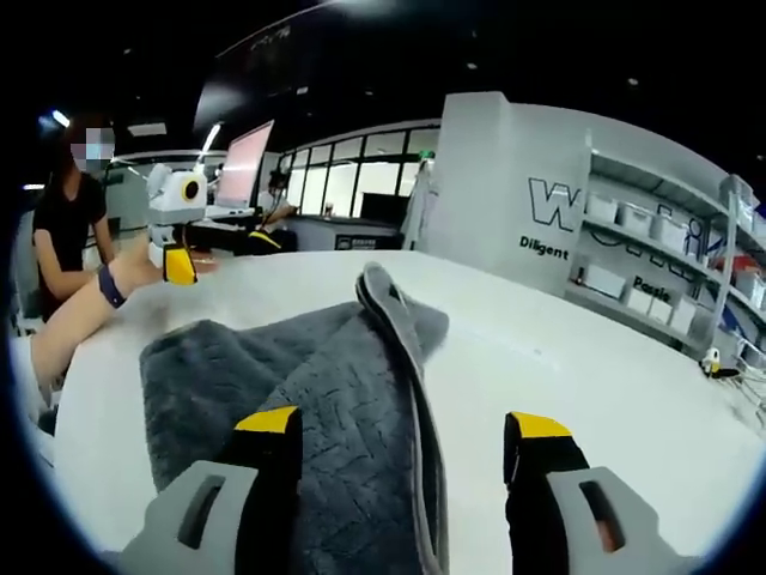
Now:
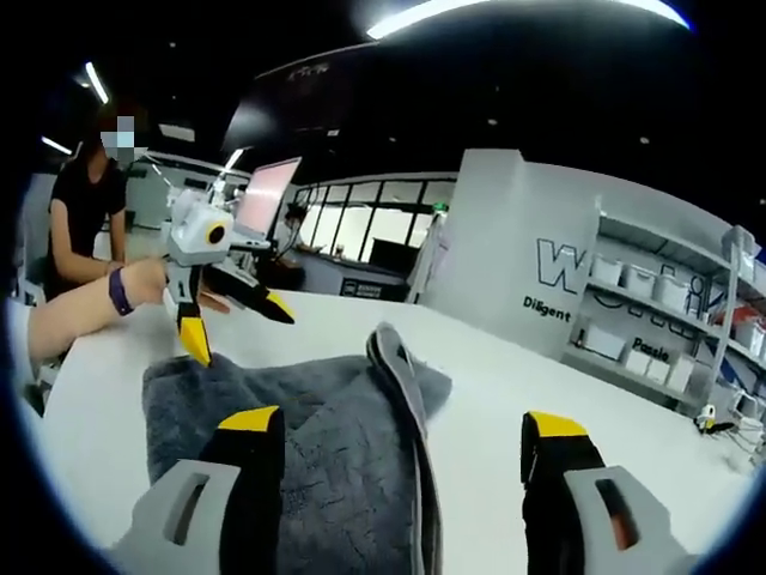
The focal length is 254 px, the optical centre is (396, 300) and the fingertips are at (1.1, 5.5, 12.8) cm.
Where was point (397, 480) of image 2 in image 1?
[394, 422]
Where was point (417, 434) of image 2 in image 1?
[412, 372]
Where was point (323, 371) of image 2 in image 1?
[317, 322]
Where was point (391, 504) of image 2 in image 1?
[390, 448]
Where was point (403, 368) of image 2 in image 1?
[395, 307]
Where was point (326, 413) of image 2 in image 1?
[318, 359]
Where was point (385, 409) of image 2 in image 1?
[378, 348]
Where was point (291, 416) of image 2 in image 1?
[283, 368]
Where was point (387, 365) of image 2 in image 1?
[377, 305]
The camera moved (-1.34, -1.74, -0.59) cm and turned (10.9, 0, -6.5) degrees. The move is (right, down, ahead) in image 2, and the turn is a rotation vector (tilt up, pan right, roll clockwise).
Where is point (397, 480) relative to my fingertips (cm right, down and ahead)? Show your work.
Match in image 1: (394, 422)
Lens distortion: too large to triangulate
Depth ~ 15.4 cm
Right of the camera ~ 0.1 cm
Down from the camera ~ 13.4 cm
Offset = (right, down, depth) - fingertips = (0.1, 13.4, 15.4) - (1.1, 5.5, 12.8) = (-1.0, 7.9, 2.6) cm
Between the fingers? no
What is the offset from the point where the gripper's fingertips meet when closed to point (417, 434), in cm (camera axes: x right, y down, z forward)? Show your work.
Match in image 1: (412, 372)
Lens distortion: too large to triangulate
Depth ~ 18.5 cm
Right of the camera ~ 1.7 cm
Down from the camera ~ 10.8 cm
Offset = (right, down, depth) - fingertips = (1.7, 10.8, 18.5) - (1.1, 5.5, 12.8) = (0.6, 5.3, 5.7) cm
Between the fingers? no
